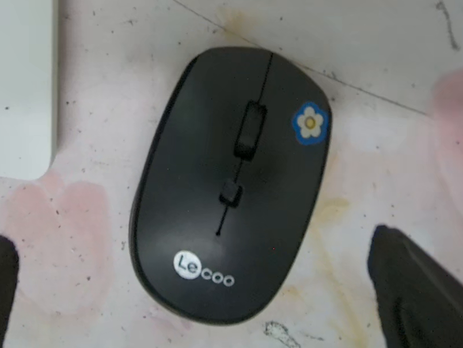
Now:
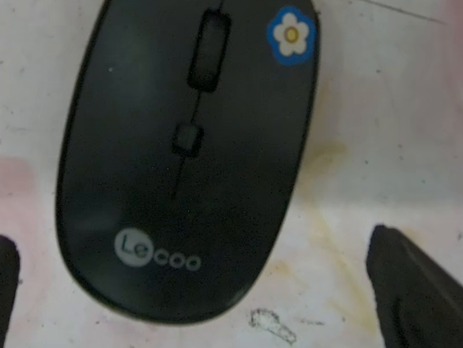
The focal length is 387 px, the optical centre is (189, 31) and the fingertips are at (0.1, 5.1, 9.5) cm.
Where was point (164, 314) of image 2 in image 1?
[205, 315]
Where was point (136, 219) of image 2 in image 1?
[190, 246]
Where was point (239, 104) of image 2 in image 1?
[269, 169]
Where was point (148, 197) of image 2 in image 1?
[200, 232]
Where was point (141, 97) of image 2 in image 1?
[199, 159]
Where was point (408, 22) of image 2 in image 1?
[402, 112]
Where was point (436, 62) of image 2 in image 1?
[423, 144]
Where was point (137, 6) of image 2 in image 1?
[200, 93]
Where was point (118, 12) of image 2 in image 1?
[186, 96]
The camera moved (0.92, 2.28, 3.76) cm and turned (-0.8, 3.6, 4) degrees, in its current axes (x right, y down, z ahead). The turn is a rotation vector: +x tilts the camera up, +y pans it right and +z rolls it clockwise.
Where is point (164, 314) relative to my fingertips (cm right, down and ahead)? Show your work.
Same point in image 1: (205, 315)
Lens distortion: small
With the camera's turn undone = (205, 315) rotated by (0.8, -3.6, -4) degrees = (200, 305)
Parallax in x = 200 − 164 = 36 px
Pixels from centre = 200 − 189 = 11 px
Depth = (focal length × move right − pixels from centre × move ahead) ÷ parallax = (387 × 0.92 − 11 × 3.76) ÷ 36 = (356.04 − 41.36) ÷ 36 = 314.68 ÷ 36 = 8.7 cm
Right of the camera ≈ -0.6 cm
Down from the camera ≈ 6.0 cm
From the fingertips = (right, down, depth) − fingertips = (-0.6, 6.0, 8.7) − (0.1, 5.1, 9.5) = (-0.7, 0.9, -0.8) cm
Between the fingers? yes
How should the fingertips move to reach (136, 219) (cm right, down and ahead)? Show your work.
Same point in image 1: (190, 246)
Lens distortion: small
With the camera's turn undone = (190, 246) rotated by (0.8, -3.6, -4) degrees = (180, 239)
Parallax in x = 180 − 136 = 44 px
Pixels from centre = 180 − 189 = -9 px
Depth = (focal length × move right − pixels from centre × move ahead) ÷ parallax = (387 × 0.92 − (-9) × 3.76) ÷ 44 = (356.04 − (-33.84)) ÷ 44 = 389.88 ÷ 44 = 8.9 cm
Right of the camera ≈ -1.2 cm
Down from the camera ≈ 4.0 cm
From the fingertips = (right, down, depth) − fingertips = (-1.2, 4.0, 8.9) − (0.1, 5.1, 9.5) = (-1.3, -1.1, -0.6) cm
Between the fingers? maybe
